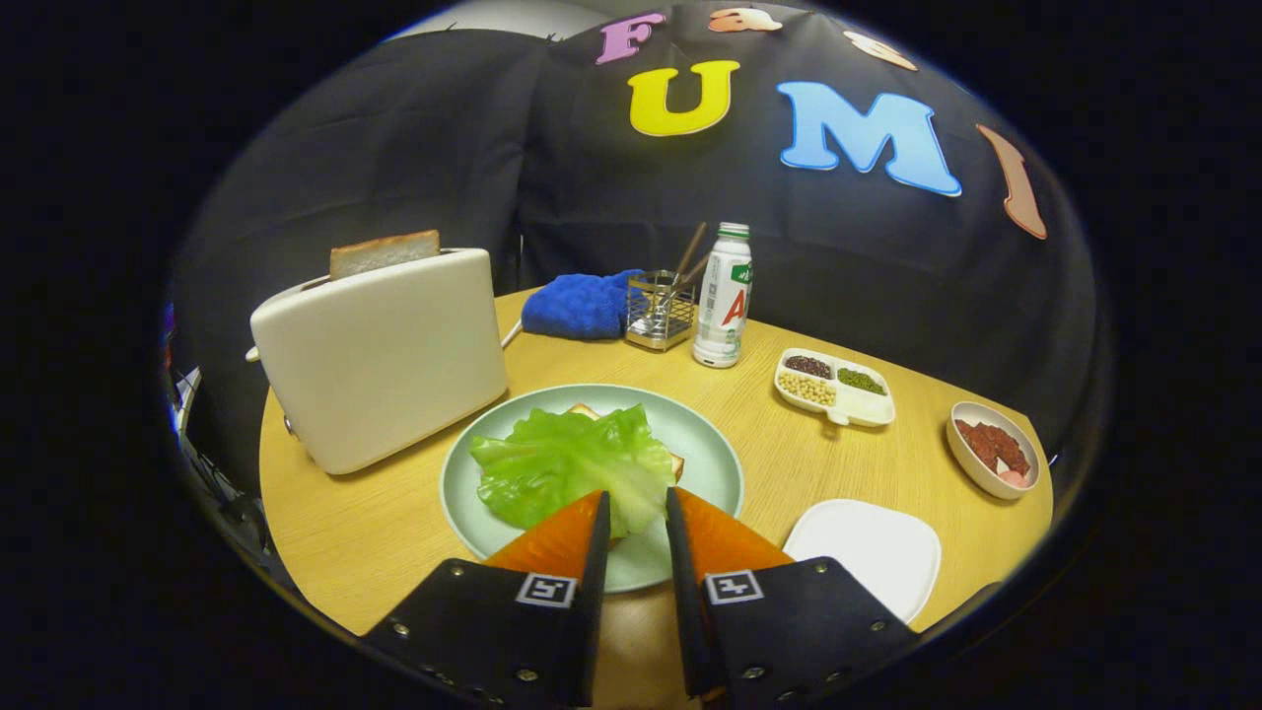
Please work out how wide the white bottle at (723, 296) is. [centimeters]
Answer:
5.9 cm.
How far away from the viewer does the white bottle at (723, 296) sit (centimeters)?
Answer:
36.4 cm.
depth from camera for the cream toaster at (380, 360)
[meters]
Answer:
0.185 m.
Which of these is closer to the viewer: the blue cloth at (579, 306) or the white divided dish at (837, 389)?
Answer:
The white divided dish.
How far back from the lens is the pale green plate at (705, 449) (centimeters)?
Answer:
24.3 cm.
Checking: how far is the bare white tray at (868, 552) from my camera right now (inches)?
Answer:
5.6 in.
